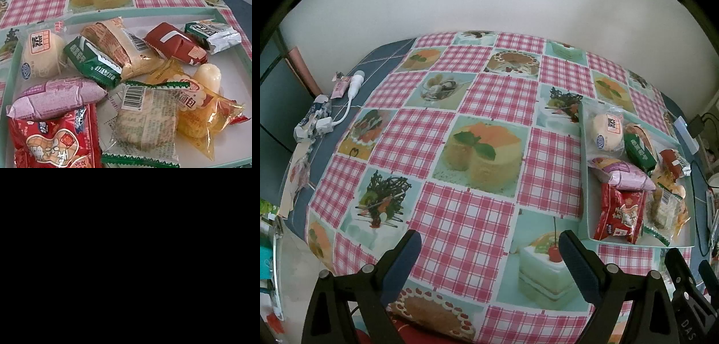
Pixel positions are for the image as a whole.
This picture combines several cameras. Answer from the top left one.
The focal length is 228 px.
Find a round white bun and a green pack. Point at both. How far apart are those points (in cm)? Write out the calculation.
Round white bun: pixel (43, 57), depth: about 23.3 cm
Green pack: pixel (93, 66), depth: about 20.6 cm
Difference in the image plane: about 6.5 cm
Depth difference = 23.3 - 20.6 = 2.7 cm
Total distance = sqrt(difference in the image plane^2 + depth difference^2) = sqrt(6.5^2 + 2.7^2) = 7.0 cm
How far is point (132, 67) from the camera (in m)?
0.247
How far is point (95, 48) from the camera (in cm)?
22.2
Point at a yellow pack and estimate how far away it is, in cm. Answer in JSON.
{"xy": [206, 113], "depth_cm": 19.3}
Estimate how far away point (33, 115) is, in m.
0.200
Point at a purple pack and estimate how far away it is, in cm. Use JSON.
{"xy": [58, 97], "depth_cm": 20.0}
